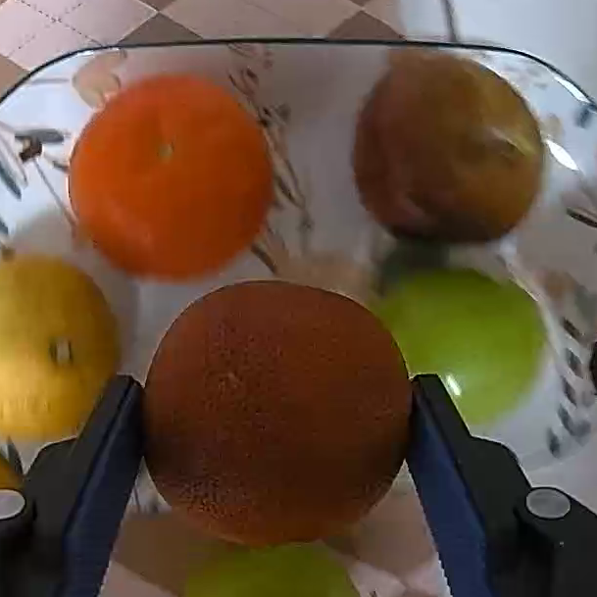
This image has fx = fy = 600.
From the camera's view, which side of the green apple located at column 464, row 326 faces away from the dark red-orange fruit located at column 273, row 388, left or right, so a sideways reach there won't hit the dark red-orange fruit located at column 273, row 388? right
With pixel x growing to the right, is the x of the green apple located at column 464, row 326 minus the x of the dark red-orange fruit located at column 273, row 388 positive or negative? positive
